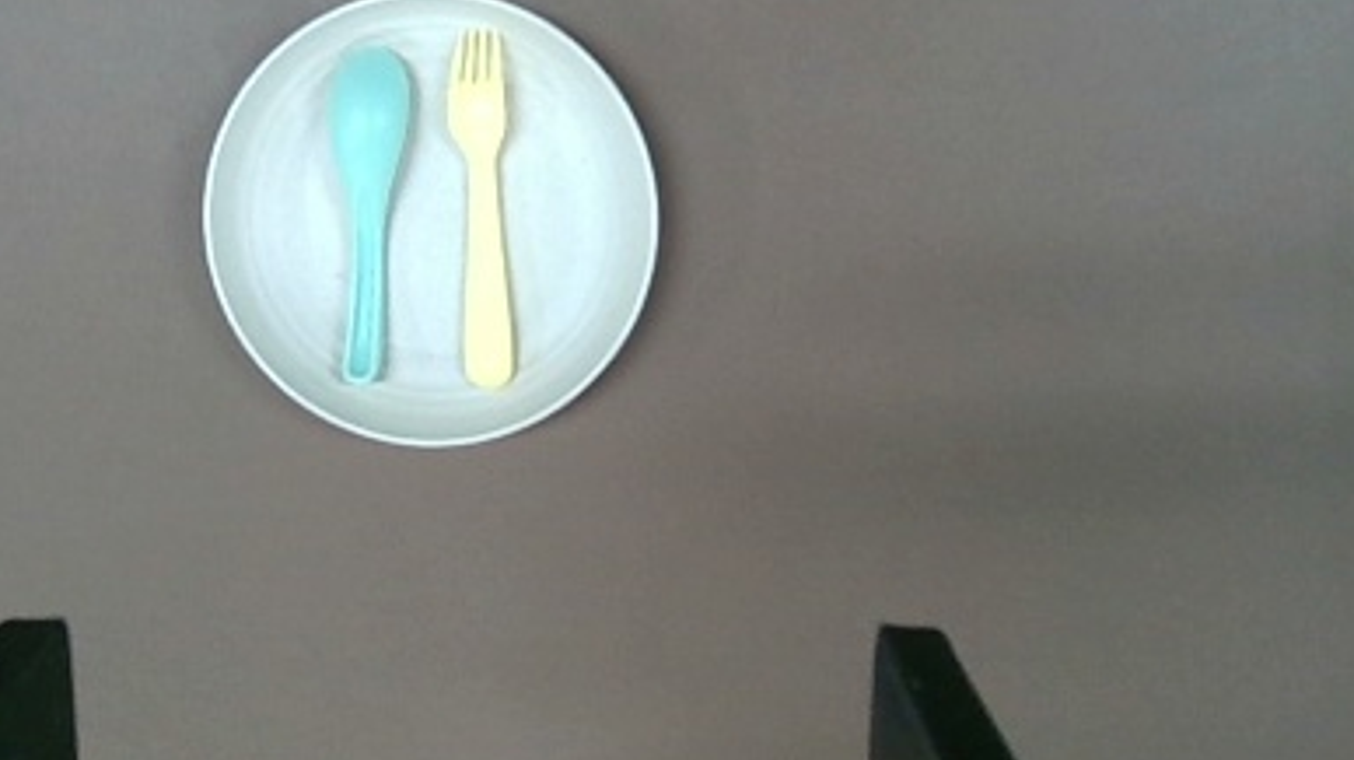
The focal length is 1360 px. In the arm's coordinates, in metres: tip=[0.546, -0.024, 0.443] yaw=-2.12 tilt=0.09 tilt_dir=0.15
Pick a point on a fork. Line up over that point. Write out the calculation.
Fork: pixel (474, 78)
Going straight down, the gripper lands at: (598, 323)
Error right in the image ≈ -0.053 m
Error up in the image ≈ 0.108 m
Image right, in the arm's axes = (cos(yaw), sin(yaw)) = (cos(-2.12), sin(-2.12)) = (-0.522, -0.853)
Image up, in the arm's axes = (-sin(yaw), cos(yaw)) = (0.853, -0.522)
Move = error right × image right + error up × image up = -0.053 × (-0.522, -0.853) + 0.108 × (0.853, -0.522) = (0.120, -0.011) m
New position = tip + move = (0.546, -0.024) + (0.120, -0.011) = (0.666, -0.035) m
Distance to move = √(0.120² + (-0.011)²) = 0.121 m
Lined up to begin with (within 0.02 m)? 0.121 ≥ 0.02, so no
